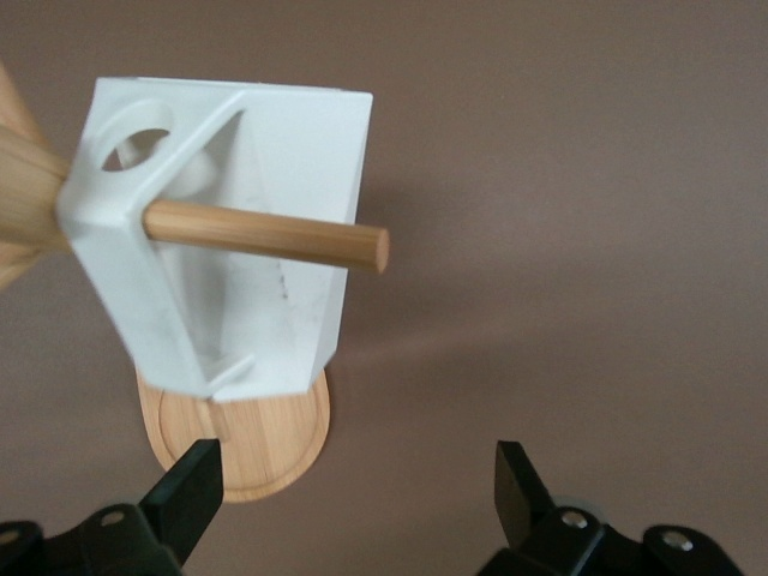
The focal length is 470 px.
Prompt: If the end effector wanted to touch the peg at (282, 234), how should it shift along each of its own axes? (in cm) Use signs: + is right and down and forward.
Response: (-1, -8, -6)

